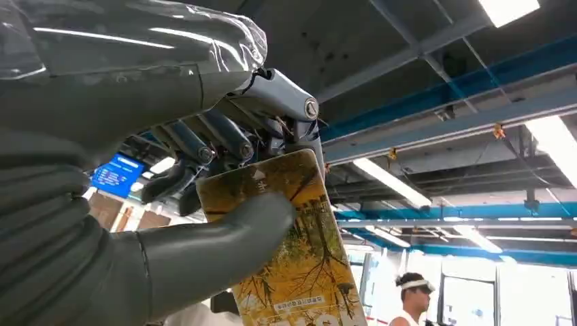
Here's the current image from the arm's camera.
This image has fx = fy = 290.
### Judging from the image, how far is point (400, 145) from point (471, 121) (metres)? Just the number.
0.54

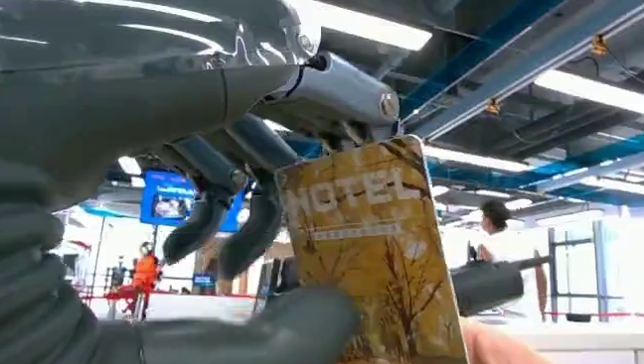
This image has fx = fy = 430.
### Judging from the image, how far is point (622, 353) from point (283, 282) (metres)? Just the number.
0.80

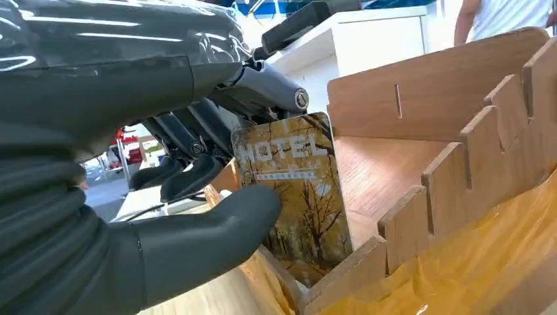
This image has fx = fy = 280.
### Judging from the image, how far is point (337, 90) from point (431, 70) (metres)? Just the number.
0.11

